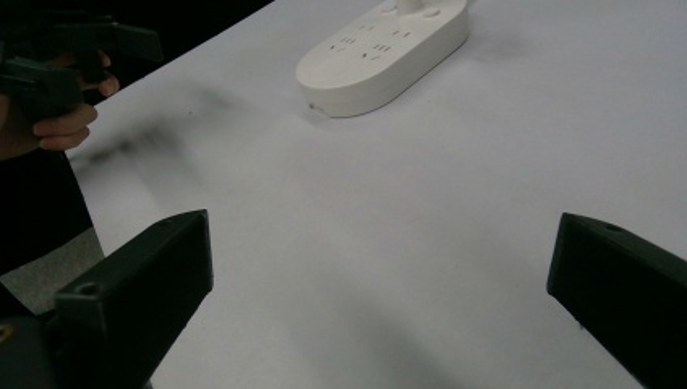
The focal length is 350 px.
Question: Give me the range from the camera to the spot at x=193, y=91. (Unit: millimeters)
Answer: Approximately 427 millimeters.

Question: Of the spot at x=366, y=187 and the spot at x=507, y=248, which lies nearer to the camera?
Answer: It's the spot at x=507, y=248.

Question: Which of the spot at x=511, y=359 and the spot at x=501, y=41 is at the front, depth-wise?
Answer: The spot at x=511, y=359 is the nearer one.

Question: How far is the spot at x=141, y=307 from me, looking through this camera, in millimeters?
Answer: Depth: 60 millimeters.

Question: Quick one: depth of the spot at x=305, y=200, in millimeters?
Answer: Approximately 246 millimeters.

